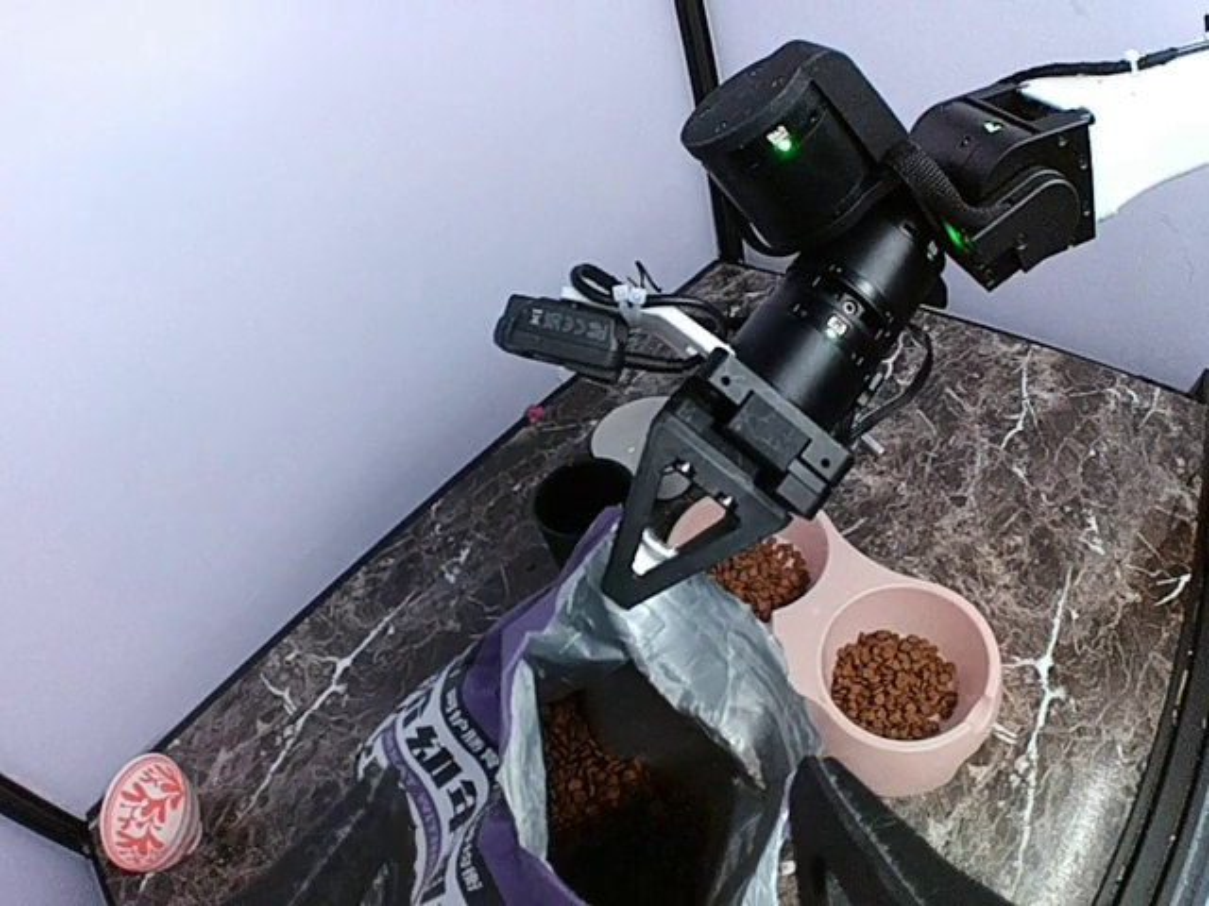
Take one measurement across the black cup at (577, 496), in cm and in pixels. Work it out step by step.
True span ~ 8.5 cm
Edge pixels: (542, 532), (612, 461)
Span in the image = sqrt((612 - 542)**2 + (532 - 461)**2) = 100 px
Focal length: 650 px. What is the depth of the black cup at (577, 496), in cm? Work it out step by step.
Distance = focal length * true span / span in the image = 650 * 8.5 / 100 = 55.2 cm
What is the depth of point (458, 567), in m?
0.618
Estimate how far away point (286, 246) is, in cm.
51.4
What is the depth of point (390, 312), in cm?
61.6
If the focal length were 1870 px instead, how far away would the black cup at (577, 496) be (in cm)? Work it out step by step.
Distance = focal length * true span / span in the image = 1870 * 8.5 / 100 = 158.9 cm
